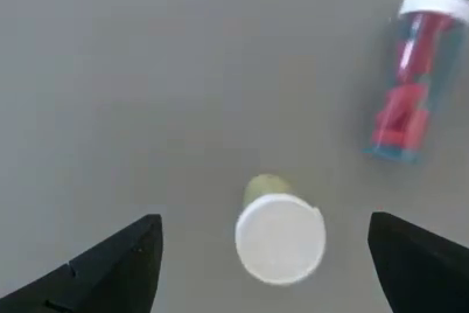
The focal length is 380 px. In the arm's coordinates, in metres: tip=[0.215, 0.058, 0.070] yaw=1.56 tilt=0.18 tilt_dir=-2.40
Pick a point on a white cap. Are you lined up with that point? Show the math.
White cap: at (279, 238)
Spot straight below the gripper: (275, 235)
Error right in the image: about 0.002 m
Error up in the image: about 0.002 m
Image right, in the arm's axes = (cos(yaw), sin(yaw)) = (cos(1.56), sin(1.56)) = (0.011, 1.000)
Image up, in the arm's axes = (-sin(yaw), cos(yaw)) = (-1.000, 0.011)
Move = error right * image right + error up * image up = 0.002 * (0.011, 1.000) + 0.002 * (-1.000, 0.011) = (-0.002, 0.002) m
New position = tip + move = (0.215, 0.058) + (-0.002, 0.002) = (0.213, 0.060) m
Distance to move = sqrt((-0.002)^2 + 0.002^2) = 0.003 m
Lined up (within 0.02 m)? 0.003 < 0.02, so yes
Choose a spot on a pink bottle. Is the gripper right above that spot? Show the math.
Pink bottle: at (418, 76)
Spot straight below the gripper: (275, 235)
Error right in the image: about 0.051 m
Error up in the image: about 0.045 m
Image right, in the arm's axes = (cos(yaw), sin(yaw)) = (cos(1.56), sin(1.56)) = (0.011, 1.000)
Image up, in the arm's axes = (-sin(yaw), cos(yaw)) = (-1.000, 0.011)
Move = error right * image right + error up * image up = 0.051 * (0.011, 1.000) + 0.045 * (-1.000, 0.011) = (-0.044, 0.051) m
New position = tip + move = (0.215, 0.058) + (-0.044, 0.051) = (0.171, 0.109) m
Distance to move = sqrt((-0.044)^2 + 0.051^2) = 0.067 m
Lined up (within 0.02 m)? 0.067 >= 0.02, so no
